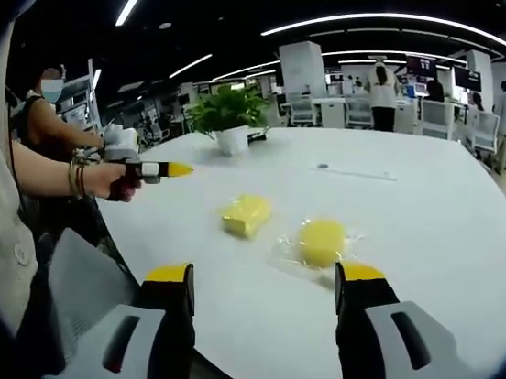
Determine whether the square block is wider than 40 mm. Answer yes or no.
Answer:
yes
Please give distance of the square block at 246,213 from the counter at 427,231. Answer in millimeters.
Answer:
380 mm
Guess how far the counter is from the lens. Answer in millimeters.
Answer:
274 mm
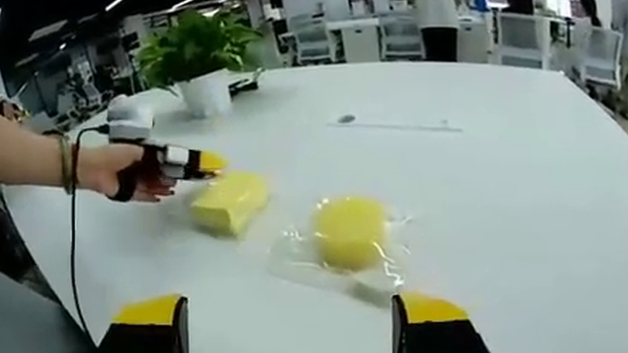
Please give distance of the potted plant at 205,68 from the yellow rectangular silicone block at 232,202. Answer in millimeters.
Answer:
554 mm
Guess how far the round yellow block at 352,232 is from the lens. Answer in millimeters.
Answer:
288 mm
